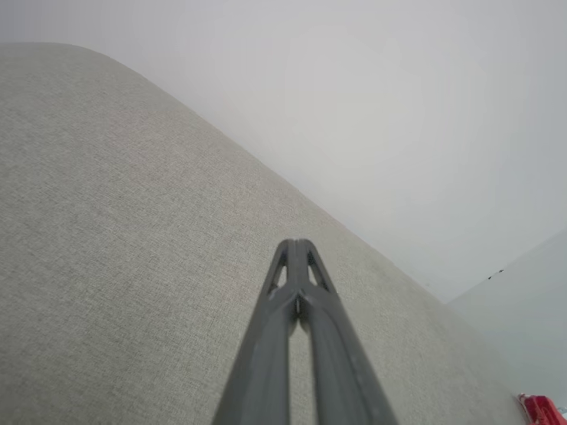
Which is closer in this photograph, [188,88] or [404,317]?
[404,317]

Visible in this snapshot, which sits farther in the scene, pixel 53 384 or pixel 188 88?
pixel 188 88

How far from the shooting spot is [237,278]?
10.52 inches

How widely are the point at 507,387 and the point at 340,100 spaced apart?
24.33 inches

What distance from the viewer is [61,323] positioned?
17.2 centimetres

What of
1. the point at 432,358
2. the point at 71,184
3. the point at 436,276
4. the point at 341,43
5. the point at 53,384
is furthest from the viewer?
the point at 436,276

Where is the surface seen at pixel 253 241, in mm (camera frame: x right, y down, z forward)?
(-31, 31, 315)

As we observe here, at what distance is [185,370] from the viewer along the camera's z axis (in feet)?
0.640

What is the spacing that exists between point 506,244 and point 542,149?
261 millimetres

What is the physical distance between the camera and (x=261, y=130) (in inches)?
25.55

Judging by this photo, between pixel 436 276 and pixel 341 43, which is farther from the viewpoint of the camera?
pixel 436 276

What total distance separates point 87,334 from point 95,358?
0.015m

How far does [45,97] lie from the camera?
291mm

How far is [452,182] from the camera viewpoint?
2.185 feet

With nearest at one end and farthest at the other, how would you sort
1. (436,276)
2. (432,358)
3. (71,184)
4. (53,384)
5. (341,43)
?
(53,384) < (71,184) < (432,358) < (341,43) < (436,276)

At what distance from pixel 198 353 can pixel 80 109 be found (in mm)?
275

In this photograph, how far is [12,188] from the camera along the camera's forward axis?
20.6 centimetres

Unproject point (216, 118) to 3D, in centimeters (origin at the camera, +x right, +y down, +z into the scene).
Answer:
(-14.6, -20.8, 64.4)

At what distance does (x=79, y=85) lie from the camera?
0.338 meters

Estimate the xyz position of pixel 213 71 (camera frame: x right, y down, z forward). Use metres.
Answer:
(-0.143, -0.291, 0.598)

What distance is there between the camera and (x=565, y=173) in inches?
24.66

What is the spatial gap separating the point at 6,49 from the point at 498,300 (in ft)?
3.855

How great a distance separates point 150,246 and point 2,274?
0.088 metres
